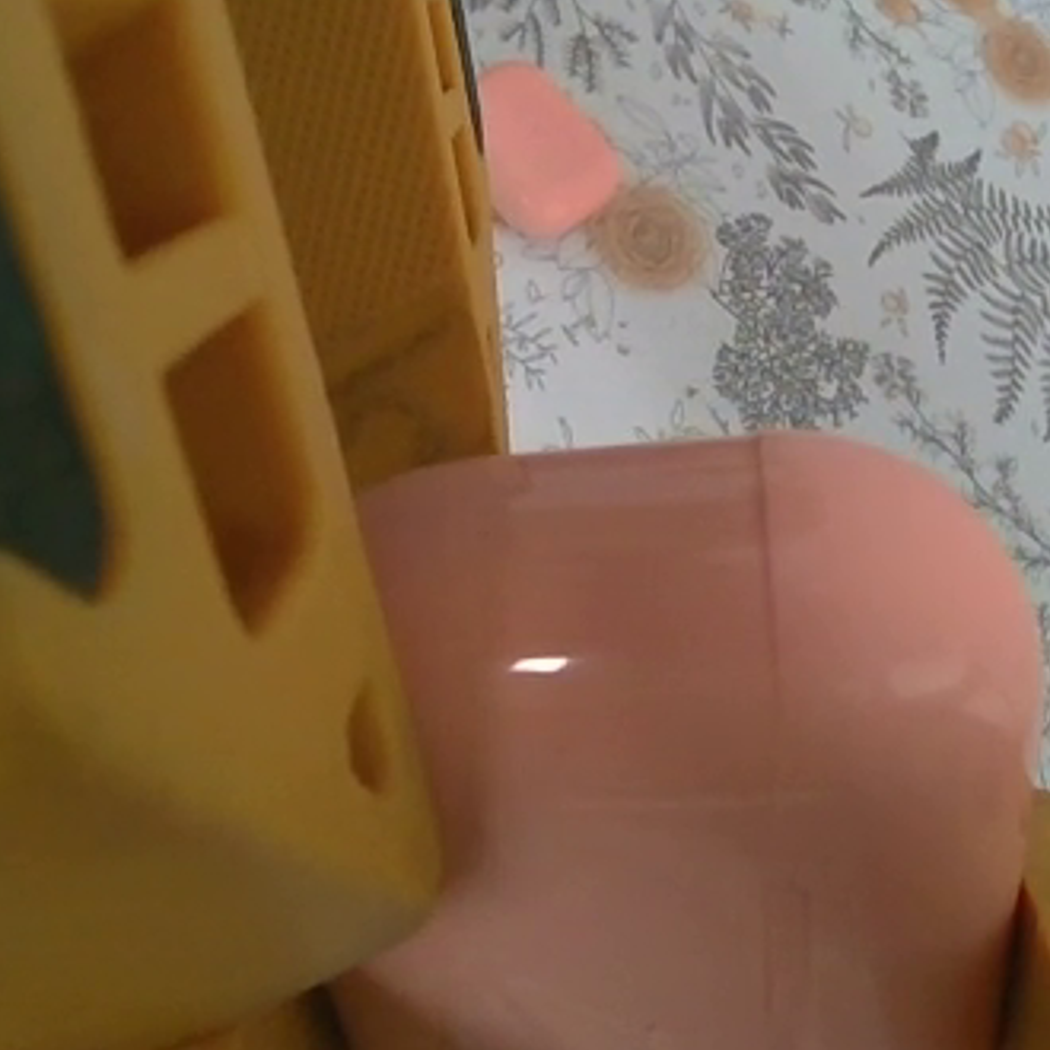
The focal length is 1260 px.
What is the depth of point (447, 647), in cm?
6.0
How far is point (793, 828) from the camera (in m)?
0.060
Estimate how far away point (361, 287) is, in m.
0.098
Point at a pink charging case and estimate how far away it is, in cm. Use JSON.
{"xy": [704, 787], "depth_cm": 5.9}
